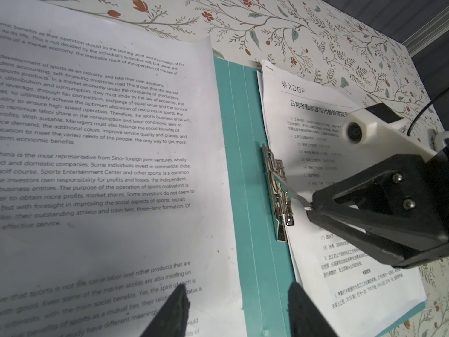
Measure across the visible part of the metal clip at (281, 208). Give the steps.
Actual span ~ 8.8 cm
Opposite edges: (272, 153), (287, 240)
Span in pixels = sqrt((287 - 272)**2 + (240 - 153)**2) = 88 px
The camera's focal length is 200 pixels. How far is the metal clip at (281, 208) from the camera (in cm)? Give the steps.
Distance from the camera = focal length * actual span / span in pixels = 200 * 8.8 / 88 = 20.0 cm
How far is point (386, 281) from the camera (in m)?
0.248
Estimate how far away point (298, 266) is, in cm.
19.7
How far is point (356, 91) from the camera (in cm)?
37.6
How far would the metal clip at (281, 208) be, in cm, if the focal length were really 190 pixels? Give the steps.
Distance from the camera = focal length * actual span / span in pixels = 190 * 8.8 / 88 = 19.0 cm
